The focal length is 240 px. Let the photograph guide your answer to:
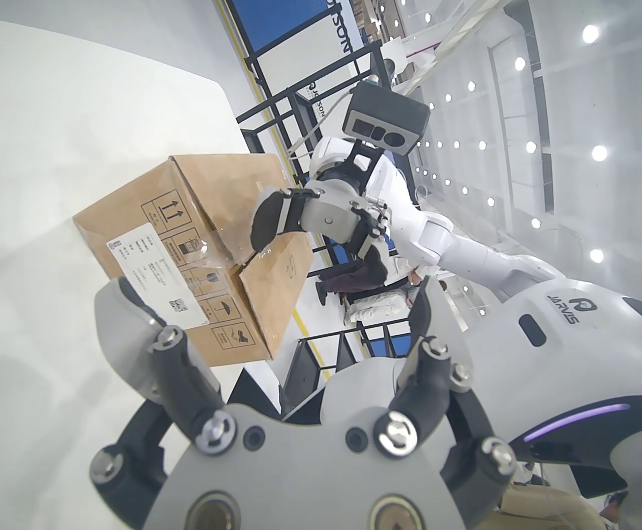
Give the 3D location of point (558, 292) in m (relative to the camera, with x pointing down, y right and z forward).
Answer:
(0.039, 0.420, 0.374)

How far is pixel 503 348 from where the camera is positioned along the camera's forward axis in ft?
1.284

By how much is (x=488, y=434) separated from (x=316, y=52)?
3.381m

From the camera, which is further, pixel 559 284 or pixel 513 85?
pixel 513 85

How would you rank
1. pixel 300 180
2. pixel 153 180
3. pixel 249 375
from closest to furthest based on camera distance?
pixel 153 180, pixel 249 375, pixel 300 180

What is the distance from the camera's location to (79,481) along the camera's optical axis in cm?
19.9

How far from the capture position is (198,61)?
1.777m

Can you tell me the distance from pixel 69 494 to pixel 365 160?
1.489 ft

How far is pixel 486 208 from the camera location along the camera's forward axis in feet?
15.894

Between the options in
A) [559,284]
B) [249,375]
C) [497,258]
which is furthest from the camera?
[249,375]

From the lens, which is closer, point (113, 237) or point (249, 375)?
point (113, 237)

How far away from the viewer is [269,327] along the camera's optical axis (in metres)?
0.288

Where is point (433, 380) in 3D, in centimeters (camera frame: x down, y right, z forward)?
(3.5, 3.9, 7.3)

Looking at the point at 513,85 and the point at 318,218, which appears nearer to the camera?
the point at 318,218

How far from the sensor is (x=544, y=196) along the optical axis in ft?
13.121

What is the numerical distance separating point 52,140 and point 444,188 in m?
6.700

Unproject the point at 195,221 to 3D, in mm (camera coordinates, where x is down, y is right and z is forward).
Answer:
(-46, -107, 229)

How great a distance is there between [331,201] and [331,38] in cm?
319.5

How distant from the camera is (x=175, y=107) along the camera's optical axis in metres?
0.472

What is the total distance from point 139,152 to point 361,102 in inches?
14.18

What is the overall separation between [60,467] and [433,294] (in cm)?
33.9

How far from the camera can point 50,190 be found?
0.244m

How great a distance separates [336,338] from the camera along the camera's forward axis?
279.9 centimetres
